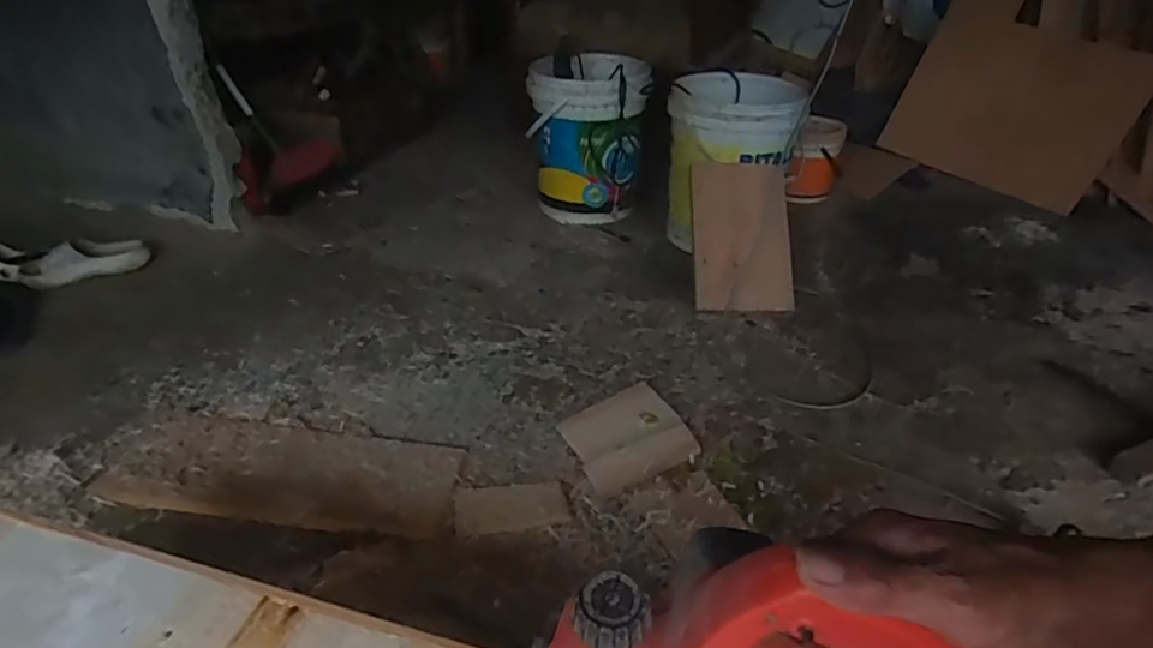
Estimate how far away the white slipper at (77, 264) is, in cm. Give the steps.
Edges: (1, 268), (152, 256)
Actual span across the view ≈ 33.9 cm
Apparent span = √((152 - 1)² + (268 - 256)²) = 151 px
Focal length ≈ 670 px
Depth = focal length · actual span / apparent span = 670 · 33.9 / 151 = 150.4 cm
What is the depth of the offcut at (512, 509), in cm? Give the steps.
Edges: (454, 512), (568, 504)
Actual span across the view ≈ 16.4 cm
Apparent span = √((568 - 454)² + (512 - 504)²) = 114 px
Depth = focal length · actual span / apparent span = 670 · 16.4 / 114 = 96.4 cm
